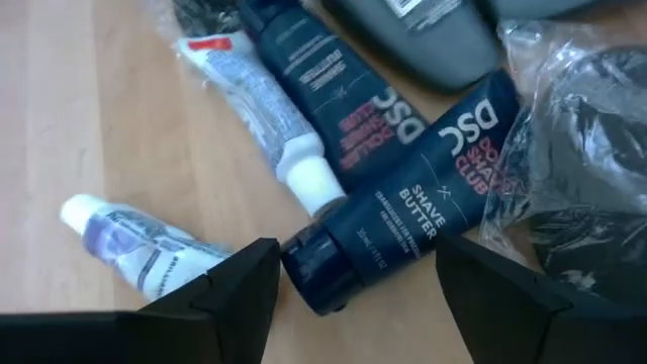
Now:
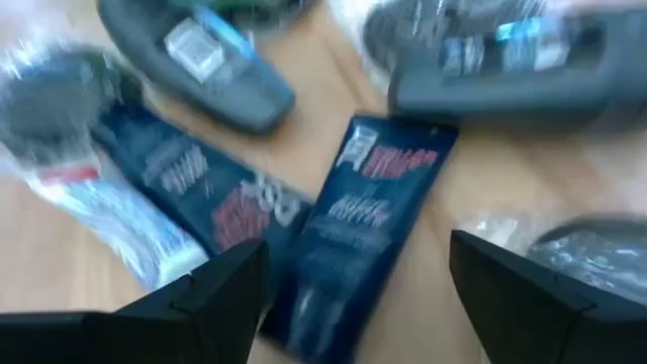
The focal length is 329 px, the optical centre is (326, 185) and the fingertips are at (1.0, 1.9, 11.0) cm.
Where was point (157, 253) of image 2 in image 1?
[281, 129]
